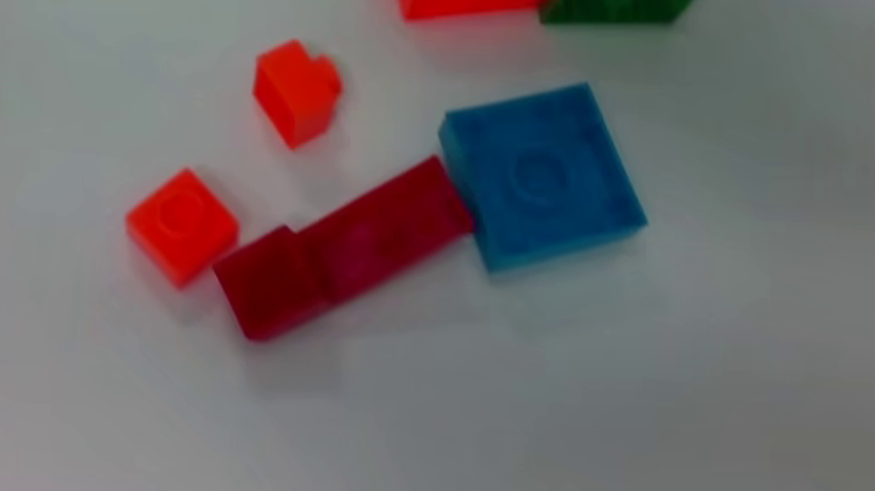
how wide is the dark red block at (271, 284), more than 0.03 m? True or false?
False.
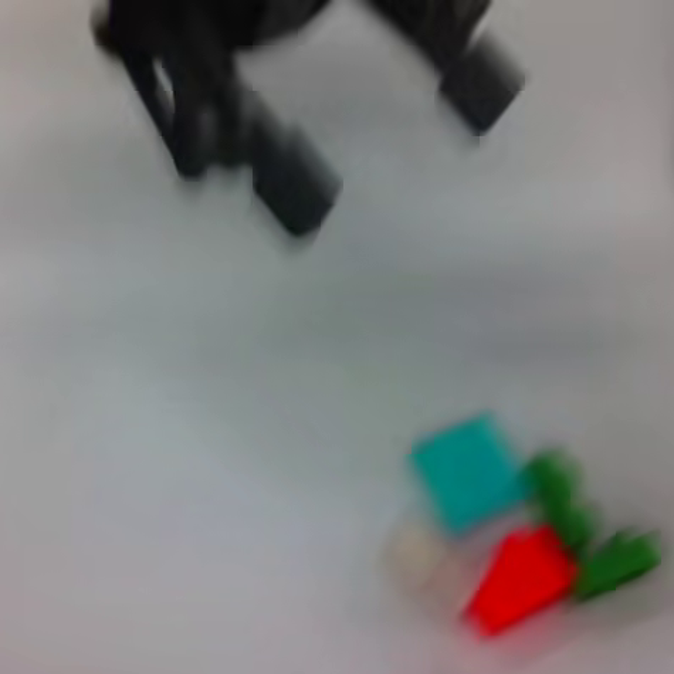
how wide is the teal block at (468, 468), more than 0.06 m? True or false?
False.
